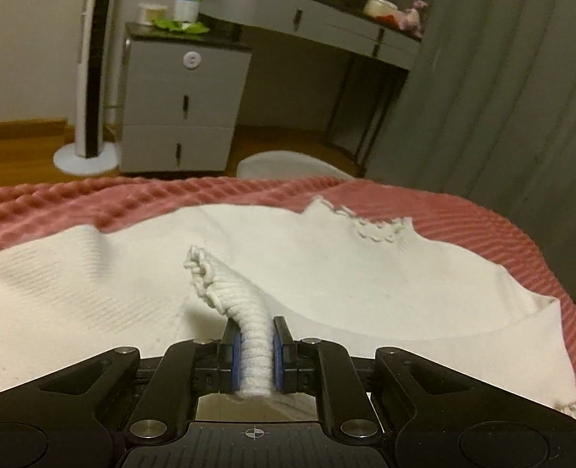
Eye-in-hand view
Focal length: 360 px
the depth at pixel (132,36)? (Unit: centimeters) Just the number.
91.1
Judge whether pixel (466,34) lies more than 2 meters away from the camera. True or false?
false
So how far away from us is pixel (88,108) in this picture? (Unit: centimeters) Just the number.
110.4
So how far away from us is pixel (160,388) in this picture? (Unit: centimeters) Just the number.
7.2
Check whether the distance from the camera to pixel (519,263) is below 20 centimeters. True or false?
false
